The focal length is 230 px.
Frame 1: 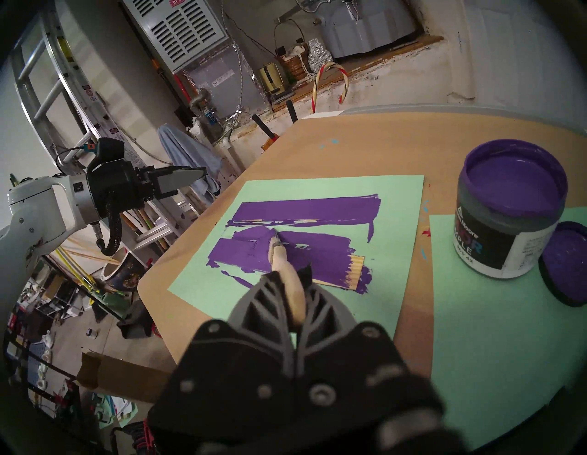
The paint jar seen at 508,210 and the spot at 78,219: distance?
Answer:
44.1cm.
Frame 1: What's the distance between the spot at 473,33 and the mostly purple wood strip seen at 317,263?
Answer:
150.7cm.
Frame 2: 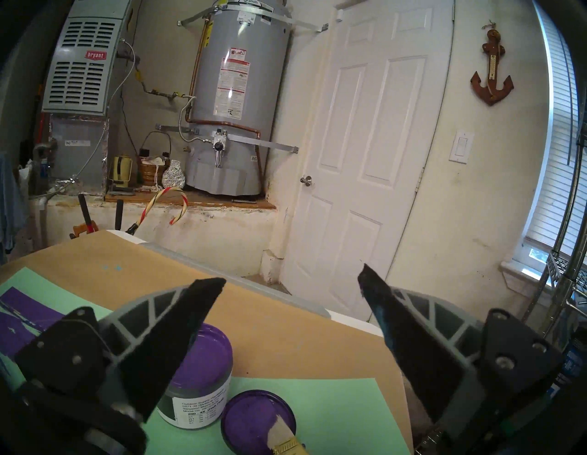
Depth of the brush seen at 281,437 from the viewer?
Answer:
17.1cm.
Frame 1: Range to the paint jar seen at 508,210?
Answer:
10.1cm.
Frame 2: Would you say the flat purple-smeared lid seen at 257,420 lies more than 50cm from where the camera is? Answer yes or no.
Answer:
No.
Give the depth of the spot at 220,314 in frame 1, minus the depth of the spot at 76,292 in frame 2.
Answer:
-3.6cm.
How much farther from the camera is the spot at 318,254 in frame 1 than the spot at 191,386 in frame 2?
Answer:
8.4cm.
